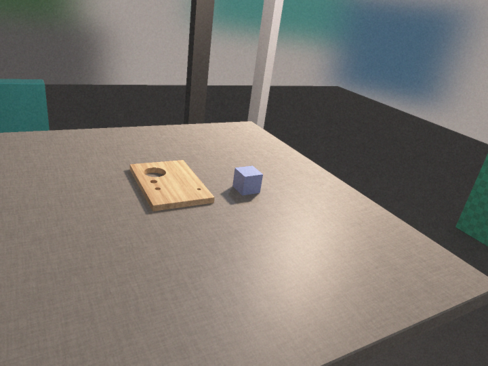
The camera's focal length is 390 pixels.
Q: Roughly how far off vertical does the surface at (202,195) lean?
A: 88°.
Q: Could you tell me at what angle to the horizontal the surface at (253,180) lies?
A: 90°.
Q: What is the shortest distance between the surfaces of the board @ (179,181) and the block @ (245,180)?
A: 0.06 metres.
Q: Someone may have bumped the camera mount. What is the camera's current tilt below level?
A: 26°.
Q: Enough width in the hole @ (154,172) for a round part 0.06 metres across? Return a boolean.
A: False
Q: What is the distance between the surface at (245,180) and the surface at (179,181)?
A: 0.12 metres.
